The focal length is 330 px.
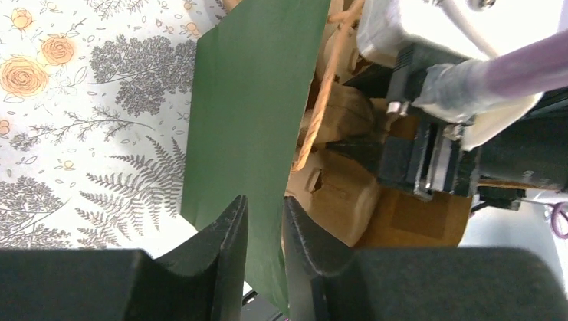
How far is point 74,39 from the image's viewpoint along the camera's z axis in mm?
325

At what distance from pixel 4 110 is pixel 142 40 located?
15.0 cm

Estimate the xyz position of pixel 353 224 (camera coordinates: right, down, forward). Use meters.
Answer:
(0.052, 0.048, 0.248)

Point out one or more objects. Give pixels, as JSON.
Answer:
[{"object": "green sheet", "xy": [251, 106]}]

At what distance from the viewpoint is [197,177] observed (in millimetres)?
317

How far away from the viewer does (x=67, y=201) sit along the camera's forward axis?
326 mm

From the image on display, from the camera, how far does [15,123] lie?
0.998 feet

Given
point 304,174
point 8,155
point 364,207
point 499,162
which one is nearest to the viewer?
point 499,162

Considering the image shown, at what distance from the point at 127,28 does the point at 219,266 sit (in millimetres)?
361

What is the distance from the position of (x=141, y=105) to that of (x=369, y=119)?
25.5 cm

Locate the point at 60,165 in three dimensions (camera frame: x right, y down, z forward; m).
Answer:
(-0.227, 0.005, 0.322)

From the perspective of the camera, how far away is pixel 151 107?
0.36m

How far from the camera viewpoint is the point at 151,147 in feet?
1.19

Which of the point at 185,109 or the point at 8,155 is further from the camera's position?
the point at 185,109

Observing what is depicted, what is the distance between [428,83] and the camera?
3.33 inches

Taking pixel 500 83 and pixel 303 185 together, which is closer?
pixel 500 83

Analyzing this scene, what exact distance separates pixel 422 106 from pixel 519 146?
0.08m

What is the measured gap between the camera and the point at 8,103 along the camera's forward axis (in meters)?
0.30
